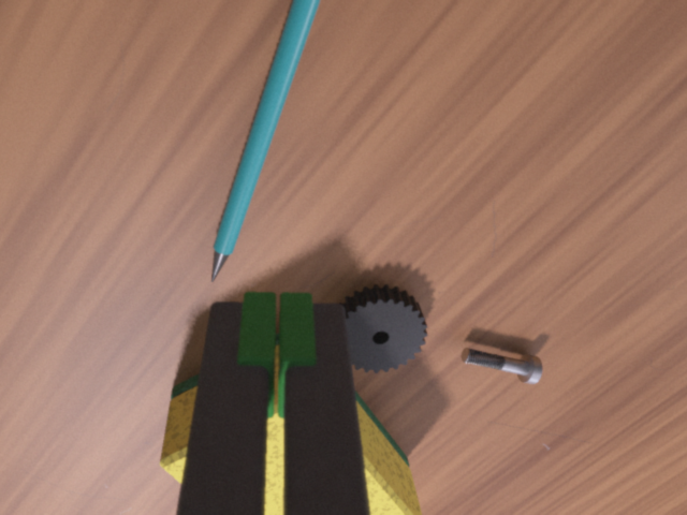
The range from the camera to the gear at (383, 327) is 23 cm.
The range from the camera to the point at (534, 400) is 27 cm.
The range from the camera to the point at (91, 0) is 17 cm.
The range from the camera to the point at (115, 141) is 19 cm.
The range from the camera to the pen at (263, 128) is 18 cm.
